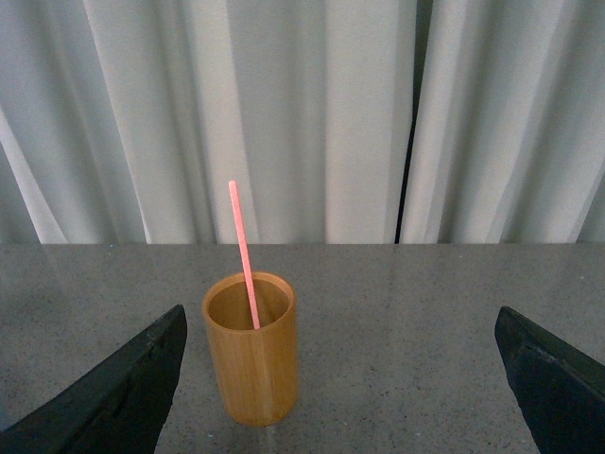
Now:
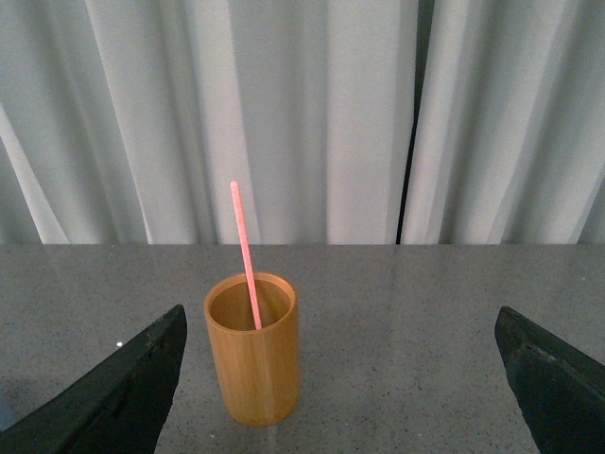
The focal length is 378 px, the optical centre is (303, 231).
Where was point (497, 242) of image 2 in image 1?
[496, 241]
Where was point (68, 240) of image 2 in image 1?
[67, 240]
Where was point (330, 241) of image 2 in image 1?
[329, 241]
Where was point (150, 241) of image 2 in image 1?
[149, 241]
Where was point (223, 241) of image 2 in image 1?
[222, 241]
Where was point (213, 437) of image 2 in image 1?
[211, 437]
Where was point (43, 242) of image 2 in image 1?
[42, 242]
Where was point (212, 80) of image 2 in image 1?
[210, 80]
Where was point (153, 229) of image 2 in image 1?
[152, 229]
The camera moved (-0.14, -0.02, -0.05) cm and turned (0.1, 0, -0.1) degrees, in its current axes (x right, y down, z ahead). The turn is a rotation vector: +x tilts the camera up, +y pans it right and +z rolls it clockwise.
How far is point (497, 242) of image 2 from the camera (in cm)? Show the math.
Match in image 1: (496, 241)
Lens distortion: small
With the camera's turn undone = (496, 241) rotated by (-0.1, 0, 0.1) degrees = (496, 242)
Shift in x = 496 − 497 = -1 px, too small to triangulate
Estimated depth ≈ 65.4 cm
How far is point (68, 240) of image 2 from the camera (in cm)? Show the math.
Match in image 1: (67, 240)
Lens distortion: small
With the camera's turn undone = (67, 240) rotated by (-0.1, 0, 0.1) degrees = (67, 240)
Shift in x = 67 − 68 = -1 px, too small to triangulate
Estimated depth ≈ 66.0 cm
